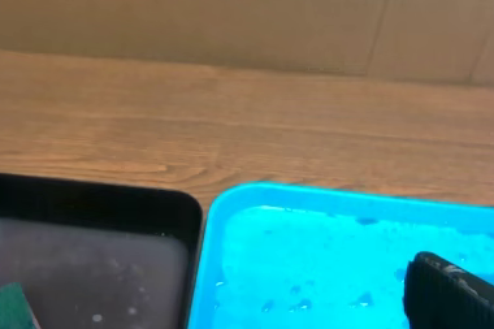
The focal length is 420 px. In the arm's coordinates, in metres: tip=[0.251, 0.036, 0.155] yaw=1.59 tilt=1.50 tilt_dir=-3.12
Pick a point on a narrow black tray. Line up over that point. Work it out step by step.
Narrow black tray: pixel (82, 264)
Where the gripper would land: below the image
Offset right in the image: about -0.075 m
Offset up in the image: about 0.141 m
Image right, in the arm's axes = (cos(yaw), sin(yaw)) = (cos(1.59), sin(1.59)) = (-0.019, 1.000)
Image up, in the arm's axes = (-sin(yaw), cos(yaw)) = (-1.000, -0.019)
Move = offset right * image right + offset up * image up = -0.075 * (-0.019, 1.000) + 0.141 * (-1.000, -0.019) = (-0.140, -0.078) m
New position = tip + move = (0.251, 0.036) + (-0.140, -0.078) = (0.111, -0.042) m
Length of the move = sqrt((-0.140)^2 + (-0.078)^2) = 0.160 m
Lined up before the move (within 0.02 m)? 0.160 >= 0.02, so no
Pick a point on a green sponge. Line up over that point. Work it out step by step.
Green sponge: pixel (12, 323)
Where the gripper would land: below the image
Offset right in the image: about -0.095 m
Offset up in the image: about 0.075 m
Image right, in the arm's axes = (cos(yaw), sin(yaw)) = (cos(1.59), sin(1.59)) = (-0.019, 1.000)
Image up, in the arm's axes = (-sin(yaw), cos(yaw)) = (-1.000, -0.019)
Move = offset right * image right + offset up * image up = -0.095 * (-0.019, 1.000) + 0.075 * (-1.000, -0.019) = (-0.073, -0.096) m
New position = tip + move = (0.251, 0.036) + (-0.073, -0.096) = (0.178, -0.060) m
Length of the move = sqrt((-0.073)^2 + (-0.096)^2) = 0.121 m
Lined up before the move (within 0.02 m)? 0.121 >= 0.02, so no
